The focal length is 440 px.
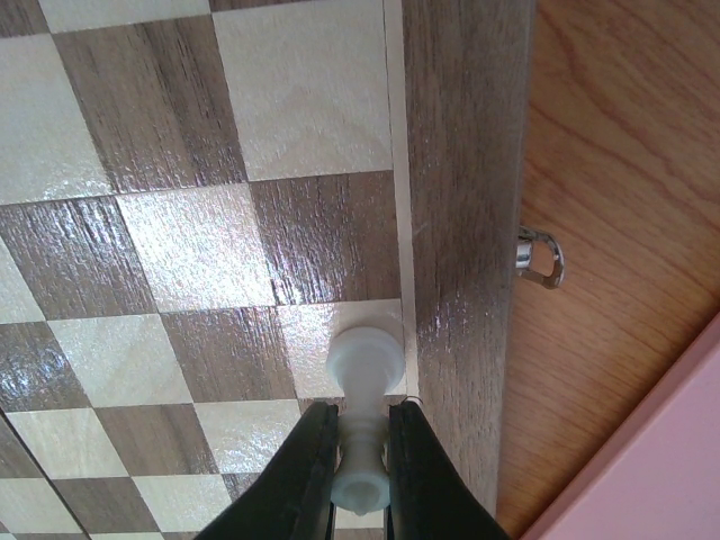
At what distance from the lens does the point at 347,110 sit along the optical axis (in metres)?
0.083

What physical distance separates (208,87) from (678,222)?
120 millimetres

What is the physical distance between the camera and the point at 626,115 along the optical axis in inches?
4.06

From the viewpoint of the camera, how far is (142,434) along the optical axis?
0.425 feet

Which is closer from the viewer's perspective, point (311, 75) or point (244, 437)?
point (311, 75)

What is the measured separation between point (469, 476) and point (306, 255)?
87 millimetres

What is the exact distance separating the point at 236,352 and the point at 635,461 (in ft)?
0.480

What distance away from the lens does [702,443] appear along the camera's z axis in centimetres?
15.1

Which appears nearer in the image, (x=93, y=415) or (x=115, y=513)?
(x=93, y=415)

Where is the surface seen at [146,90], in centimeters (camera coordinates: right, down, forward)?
(-4.0, -3.4, 8.2)

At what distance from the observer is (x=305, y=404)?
0.395ft

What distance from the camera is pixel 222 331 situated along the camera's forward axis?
10.9 centimetres

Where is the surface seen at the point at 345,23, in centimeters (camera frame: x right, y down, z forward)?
(-0.3, -4.2, 7.5)

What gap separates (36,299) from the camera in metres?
0.107

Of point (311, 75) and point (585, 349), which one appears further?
point (585, 349)

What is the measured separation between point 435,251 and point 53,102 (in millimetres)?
82

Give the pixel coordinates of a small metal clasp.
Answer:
(538, 257)

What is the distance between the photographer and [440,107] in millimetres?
82
